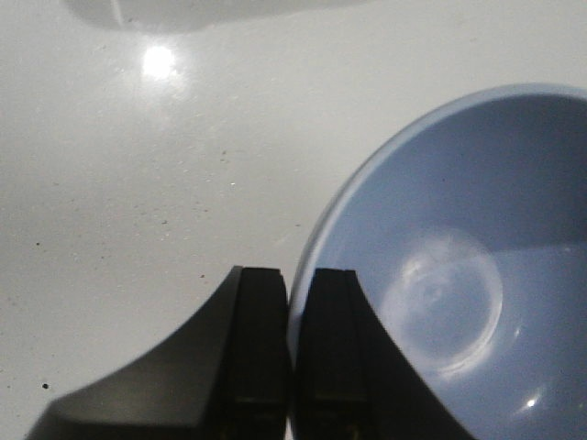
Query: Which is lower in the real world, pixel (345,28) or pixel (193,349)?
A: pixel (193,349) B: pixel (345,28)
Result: B
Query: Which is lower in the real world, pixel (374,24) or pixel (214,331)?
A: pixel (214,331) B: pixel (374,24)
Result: B
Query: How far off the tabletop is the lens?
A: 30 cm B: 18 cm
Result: A
